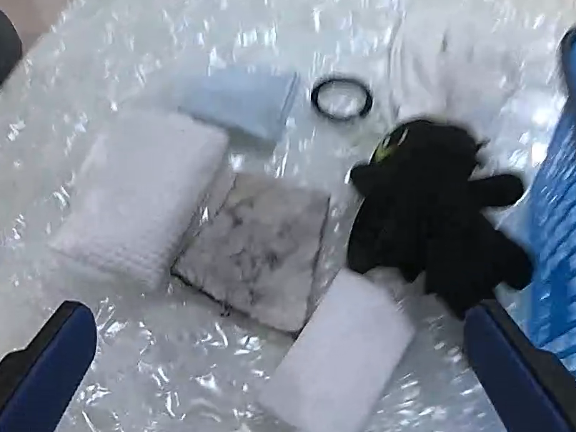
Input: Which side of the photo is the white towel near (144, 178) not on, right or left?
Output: right
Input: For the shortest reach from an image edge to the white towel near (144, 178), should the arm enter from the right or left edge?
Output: left
